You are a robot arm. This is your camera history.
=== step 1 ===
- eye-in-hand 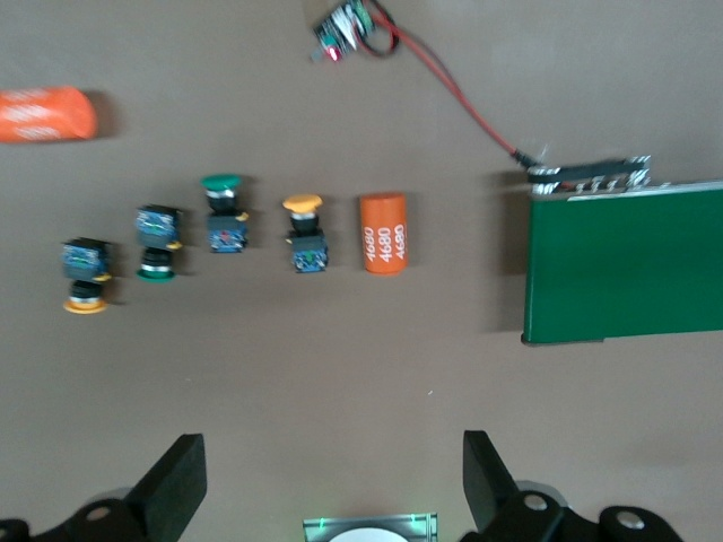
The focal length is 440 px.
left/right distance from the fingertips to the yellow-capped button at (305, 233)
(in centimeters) 5.2 cm left
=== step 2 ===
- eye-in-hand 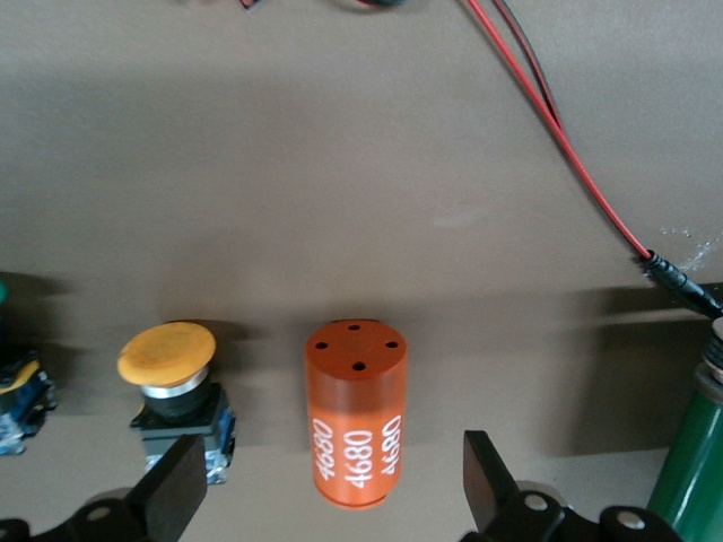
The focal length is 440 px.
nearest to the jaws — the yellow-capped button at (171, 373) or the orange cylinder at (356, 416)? The orange cylinder
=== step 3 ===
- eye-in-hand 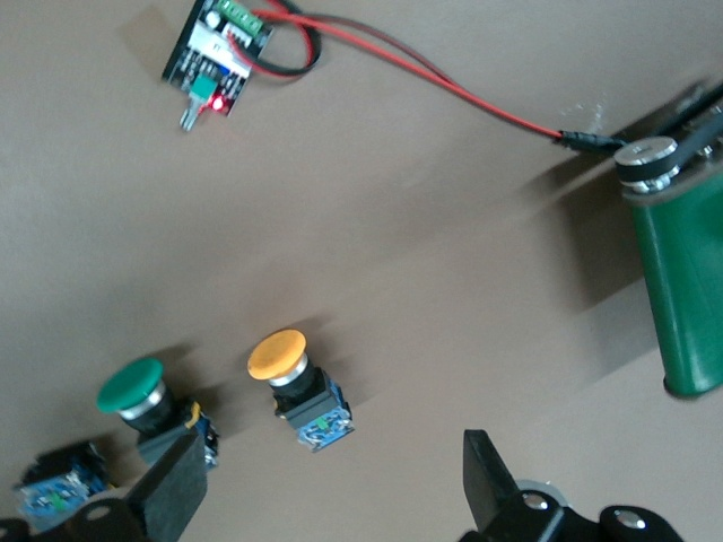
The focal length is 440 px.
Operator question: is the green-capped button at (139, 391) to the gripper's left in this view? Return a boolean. True
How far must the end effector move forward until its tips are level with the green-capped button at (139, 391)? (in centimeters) 8.1 cm
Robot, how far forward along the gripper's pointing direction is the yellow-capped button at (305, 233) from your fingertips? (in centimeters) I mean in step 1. 29.6 cm
